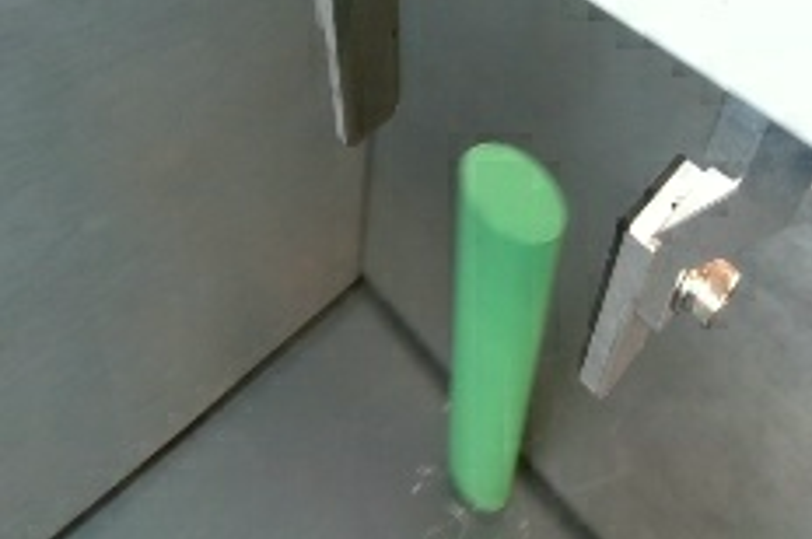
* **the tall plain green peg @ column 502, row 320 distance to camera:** 20.2 centimeters
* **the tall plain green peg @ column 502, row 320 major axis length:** 15.3 centimeters
